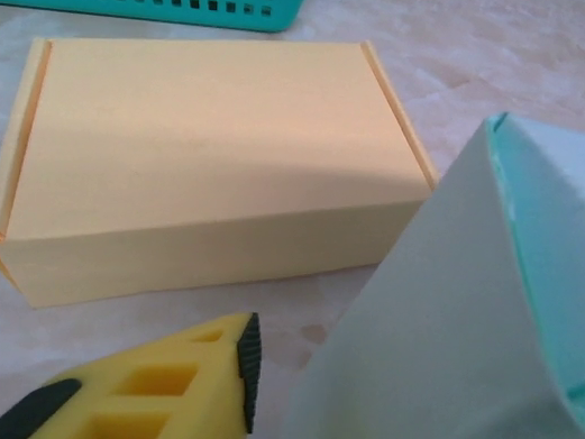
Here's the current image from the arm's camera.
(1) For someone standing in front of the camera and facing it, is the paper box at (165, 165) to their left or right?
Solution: Right.
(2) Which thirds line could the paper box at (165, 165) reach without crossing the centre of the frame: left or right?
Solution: Left.
